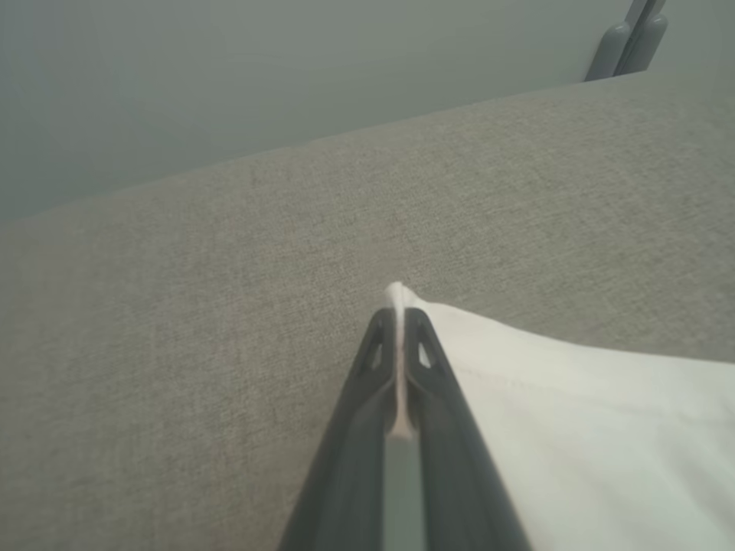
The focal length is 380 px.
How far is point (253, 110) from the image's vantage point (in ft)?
1.51

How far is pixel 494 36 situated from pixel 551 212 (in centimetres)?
44.2

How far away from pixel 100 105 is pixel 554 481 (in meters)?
0.50

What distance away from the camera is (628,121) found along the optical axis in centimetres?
18.1

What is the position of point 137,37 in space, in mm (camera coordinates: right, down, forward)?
(-211, -219, 367)

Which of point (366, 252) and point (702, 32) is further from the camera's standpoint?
point (702, 32)

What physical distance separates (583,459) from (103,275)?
17.0 centimetres

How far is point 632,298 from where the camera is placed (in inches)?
4.78

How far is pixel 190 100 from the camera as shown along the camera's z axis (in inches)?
16.89

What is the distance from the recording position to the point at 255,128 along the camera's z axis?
0.48 m

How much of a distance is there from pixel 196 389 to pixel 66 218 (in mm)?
104

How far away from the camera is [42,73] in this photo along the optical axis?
36.4 cm

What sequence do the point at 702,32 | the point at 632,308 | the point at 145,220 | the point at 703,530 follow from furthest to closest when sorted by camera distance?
the point at 702,32
the point at 145,220
the point at 632,308
the point at 703,530

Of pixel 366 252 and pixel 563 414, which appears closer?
pixel 563 414

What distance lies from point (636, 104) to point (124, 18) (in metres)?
0.42

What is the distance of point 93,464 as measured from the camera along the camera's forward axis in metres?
0.10

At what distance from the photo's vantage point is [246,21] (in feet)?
1.26

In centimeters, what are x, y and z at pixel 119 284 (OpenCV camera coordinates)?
(-8.6, 0.3, 13.8)

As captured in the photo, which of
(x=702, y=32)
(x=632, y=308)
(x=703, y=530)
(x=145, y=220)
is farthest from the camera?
(x=702, y=32)

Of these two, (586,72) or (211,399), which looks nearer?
(211,399)

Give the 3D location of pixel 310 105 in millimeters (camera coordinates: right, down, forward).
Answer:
(-68, -209, 478)

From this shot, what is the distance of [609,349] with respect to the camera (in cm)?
11.2

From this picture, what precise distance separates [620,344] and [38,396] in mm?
180
